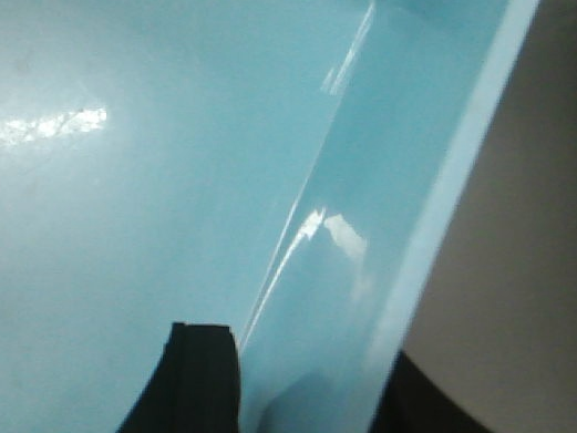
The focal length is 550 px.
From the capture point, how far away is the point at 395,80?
0.468 ft

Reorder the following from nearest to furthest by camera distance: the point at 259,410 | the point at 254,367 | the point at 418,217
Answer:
1. the point at 418,217
2. the point at 259,410
3. the point at 254,367

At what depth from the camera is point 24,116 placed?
16.4 centimetres

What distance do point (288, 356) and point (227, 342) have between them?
0.028 metres

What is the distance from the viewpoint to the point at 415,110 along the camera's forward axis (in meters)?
0.121

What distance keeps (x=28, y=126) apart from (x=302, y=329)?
0.344 ft

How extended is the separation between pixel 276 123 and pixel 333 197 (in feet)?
0.141

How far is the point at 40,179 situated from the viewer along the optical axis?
16.5cm

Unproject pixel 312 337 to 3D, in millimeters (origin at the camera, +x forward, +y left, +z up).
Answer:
(115, -5, -25)

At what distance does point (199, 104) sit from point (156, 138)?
1.8 cm

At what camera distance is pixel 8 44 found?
16.5 centimetres

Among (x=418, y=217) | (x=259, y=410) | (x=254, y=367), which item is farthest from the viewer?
(x=254, y=367)

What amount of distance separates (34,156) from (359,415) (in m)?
0.131

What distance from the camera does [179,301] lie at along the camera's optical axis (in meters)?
0.172

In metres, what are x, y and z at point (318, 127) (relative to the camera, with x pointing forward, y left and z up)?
(0.182, -0.010, 0.030)

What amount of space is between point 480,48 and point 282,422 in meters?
0.078

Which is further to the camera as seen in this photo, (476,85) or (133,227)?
(133,227)

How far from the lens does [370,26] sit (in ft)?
0.605

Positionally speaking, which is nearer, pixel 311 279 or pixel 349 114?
pixel 311 279

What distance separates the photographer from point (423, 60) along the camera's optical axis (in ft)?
0.423

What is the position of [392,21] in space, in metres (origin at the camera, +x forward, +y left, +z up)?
(0.166, -0.031, 0.059)

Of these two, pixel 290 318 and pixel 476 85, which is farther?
pixel 290 318

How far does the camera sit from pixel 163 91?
17.3cm
